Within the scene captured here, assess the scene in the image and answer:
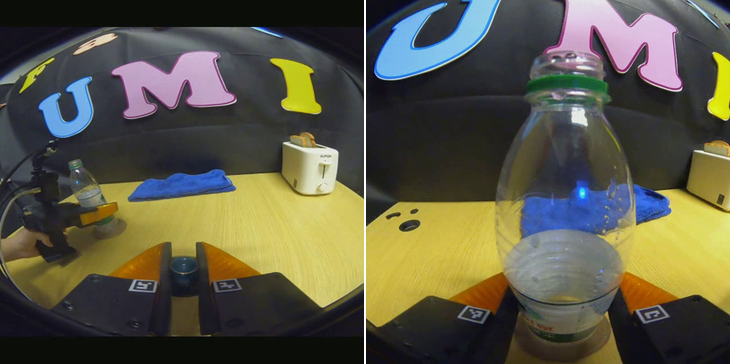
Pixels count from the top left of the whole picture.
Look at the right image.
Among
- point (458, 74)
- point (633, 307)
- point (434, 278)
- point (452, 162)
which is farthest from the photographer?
point (452, 162)

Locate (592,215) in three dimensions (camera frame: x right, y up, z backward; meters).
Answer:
(0.016, -0.014, -0.065)

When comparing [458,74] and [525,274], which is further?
[458,74]

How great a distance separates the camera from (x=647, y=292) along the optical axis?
7.4cm

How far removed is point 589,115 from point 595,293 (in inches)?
3.49

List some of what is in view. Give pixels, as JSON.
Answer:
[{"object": "water bottle", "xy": [565, 205]}]

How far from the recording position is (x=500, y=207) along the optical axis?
7.6 centimetres

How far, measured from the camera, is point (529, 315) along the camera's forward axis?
7.6 centimetres

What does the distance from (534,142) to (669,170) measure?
590 mm

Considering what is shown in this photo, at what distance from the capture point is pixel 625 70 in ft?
1.049

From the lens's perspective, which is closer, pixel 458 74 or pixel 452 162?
pixel 458 74

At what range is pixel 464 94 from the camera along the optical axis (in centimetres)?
31.3

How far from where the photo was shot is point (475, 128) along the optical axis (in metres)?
0.353

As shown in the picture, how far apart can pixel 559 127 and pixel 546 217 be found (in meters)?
0.038

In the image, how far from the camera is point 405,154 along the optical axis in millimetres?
341

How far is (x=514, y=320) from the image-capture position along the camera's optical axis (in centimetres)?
6.9

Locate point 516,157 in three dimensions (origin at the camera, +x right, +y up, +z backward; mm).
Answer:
(-12, 11, -71)

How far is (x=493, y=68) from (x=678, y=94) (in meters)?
0.501
